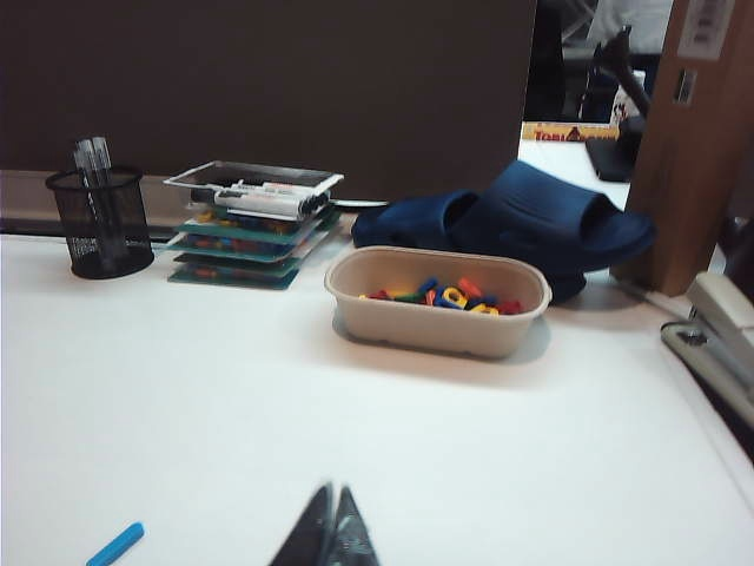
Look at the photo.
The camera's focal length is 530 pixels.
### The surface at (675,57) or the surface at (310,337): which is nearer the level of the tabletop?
The surface at (310,337).

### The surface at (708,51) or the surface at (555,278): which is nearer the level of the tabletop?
The surface at (555,278).

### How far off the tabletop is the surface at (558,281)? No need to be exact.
3cm.

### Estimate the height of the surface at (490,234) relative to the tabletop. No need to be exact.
6cm.

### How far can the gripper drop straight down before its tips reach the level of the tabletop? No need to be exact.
18cm.

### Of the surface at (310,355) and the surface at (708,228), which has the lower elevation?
The surface at (310,355).

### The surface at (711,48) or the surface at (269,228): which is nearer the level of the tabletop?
The surface at (269,228).

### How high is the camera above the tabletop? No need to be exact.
25cm.

